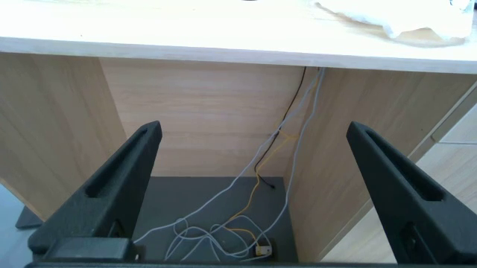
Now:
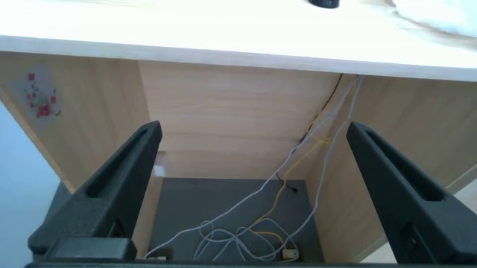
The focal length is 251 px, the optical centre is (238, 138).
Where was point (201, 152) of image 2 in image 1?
[175, 150]
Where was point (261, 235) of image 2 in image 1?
[235, 232]
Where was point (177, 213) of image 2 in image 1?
[151, 211]
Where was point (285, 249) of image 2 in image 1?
[257, 246]
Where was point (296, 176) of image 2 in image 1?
[270, 172]
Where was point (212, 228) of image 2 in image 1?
[186, 226]
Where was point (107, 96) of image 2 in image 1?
[56, 93]
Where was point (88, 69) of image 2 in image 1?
[27, 66]
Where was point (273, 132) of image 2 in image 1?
[243, 128]
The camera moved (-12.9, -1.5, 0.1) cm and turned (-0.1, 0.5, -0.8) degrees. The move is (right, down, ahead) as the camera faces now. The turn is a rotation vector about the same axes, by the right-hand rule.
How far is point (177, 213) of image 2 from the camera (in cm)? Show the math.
Same point in image 1: (151, 211)
Lens distortion: small
Corrected for the turn = (151, 211) rotated by (0.1, -0.5, 0.8) degrees = (148, 210)
Parallax in x = 148 - 177 = -29 px
Pixels from centre = 148 - 238 = -90 px
Depth = (focal length × move right - pixels from centre × move ahead) / parallax = (251 × (-12.9) - (-90) × 0.1) / (-29) = (-3237.9 - (-9)) / (-29) = -3228.9 / (-29) = 111.3 cm
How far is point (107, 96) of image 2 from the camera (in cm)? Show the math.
Same point in image 1: (56, 93)
Lens distortion: small
Corrected for the turn = (56, 93) rotated by (0.1, -0.5, 0.8) degrees = (53, 90)
Parallax in x = 53 - 107 = -54 px
Pixels from centre = 53 - 238 = -185 px
Depth = (focal length × move right - pixels from centre × move ahead) / parallax = (251 × (-12.9) - (-185) × 0.1) / (-54) = (-3237.9 - (-18.5)) / (-54) = -3219.4 / (-54) = 59.6 cm
